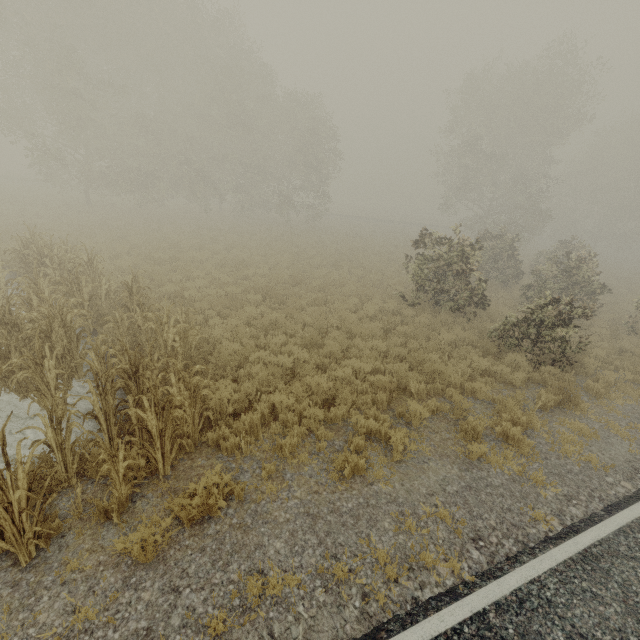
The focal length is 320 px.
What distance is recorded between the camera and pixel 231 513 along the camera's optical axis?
4742 millimetres

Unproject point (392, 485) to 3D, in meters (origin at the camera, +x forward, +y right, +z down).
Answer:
(5.49, 1.24, 2.84)

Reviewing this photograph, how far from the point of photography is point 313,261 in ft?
64.2

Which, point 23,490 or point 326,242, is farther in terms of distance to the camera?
point 326,242

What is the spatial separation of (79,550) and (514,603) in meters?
5.50

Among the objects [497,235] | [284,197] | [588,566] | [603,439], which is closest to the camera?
[588,566]

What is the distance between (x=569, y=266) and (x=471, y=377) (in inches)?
403

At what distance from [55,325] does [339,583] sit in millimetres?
7100

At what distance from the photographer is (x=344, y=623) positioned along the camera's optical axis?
3.69 meters

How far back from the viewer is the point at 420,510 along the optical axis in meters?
5.20

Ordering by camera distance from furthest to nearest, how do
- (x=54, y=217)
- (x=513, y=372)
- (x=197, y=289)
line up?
(x=54, y=217) > (x=197, y=289) > (x=513, y=372)

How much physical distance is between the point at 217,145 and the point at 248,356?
28.2 m

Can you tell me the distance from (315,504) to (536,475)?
4.28m

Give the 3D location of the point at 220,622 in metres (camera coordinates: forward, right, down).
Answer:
(3.45, -1.07, 3.26)

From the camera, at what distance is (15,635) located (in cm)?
328

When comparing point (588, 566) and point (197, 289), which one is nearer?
point (588, 566)

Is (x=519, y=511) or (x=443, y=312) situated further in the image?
(x=443, y=312)

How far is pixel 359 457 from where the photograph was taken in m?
5.75

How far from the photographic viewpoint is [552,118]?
2886 cm

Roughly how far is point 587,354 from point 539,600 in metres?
10.4

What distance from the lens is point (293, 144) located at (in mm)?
29766

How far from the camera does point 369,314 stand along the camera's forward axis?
12422 millimetres
